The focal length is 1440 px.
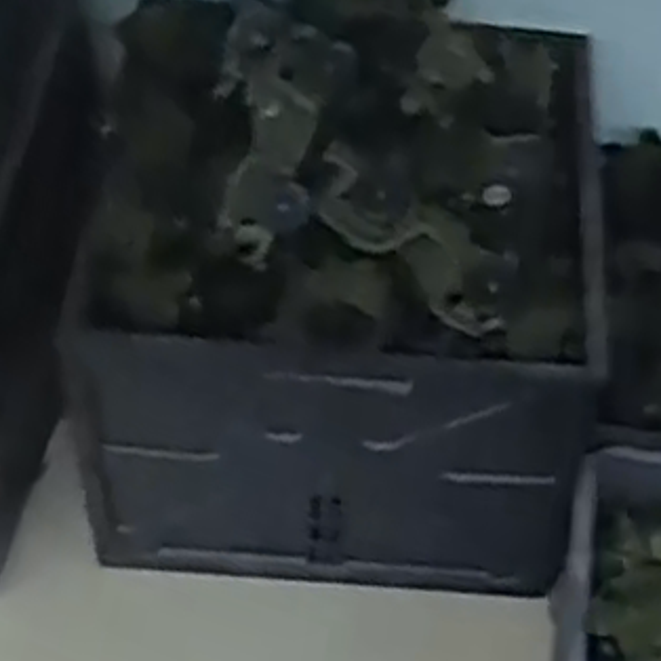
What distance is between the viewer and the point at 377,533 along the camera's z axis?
126.1 cm

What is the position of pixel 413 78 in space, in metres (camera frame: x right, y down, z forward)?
(0.065, -0.195, 1.147)

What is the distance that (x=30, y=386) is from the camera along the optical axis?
4.284ft

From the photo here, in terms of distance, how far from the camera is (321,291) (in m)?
1.103

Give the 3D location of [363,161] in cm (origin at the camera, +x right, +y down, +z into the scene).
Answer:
(2.7, -13.4, 116.9)

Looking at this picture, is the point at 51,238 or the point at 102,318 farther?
the point at 51,238

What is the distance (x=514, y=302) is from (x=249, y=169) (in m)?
0.225

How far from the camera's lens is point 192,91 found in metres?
1.233

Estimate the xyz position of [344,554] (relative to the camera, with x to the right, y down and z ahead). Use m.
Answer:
(0.012, 0.202, 1.291)

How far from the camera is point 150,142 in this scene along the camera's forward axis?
4.158ft

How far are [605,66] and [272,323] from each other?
1.757ft

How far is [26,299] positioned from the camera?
129.1cm

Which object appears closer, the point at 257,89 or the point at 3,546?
the point at 257,89

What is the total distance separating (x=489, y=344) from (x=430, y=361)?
4.7 cm

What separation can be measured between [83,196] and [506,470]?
42.5cm

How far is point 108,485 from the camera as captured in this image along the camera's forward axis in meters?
1.256

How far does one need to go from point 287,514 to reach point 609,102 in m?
0.584

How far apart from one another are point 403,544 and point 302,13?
459 millimetres

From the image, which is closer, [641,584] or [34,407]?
[641,584]

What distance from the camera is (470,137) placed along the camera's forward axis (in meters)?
1.167

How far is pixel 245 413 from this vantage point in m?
1.161
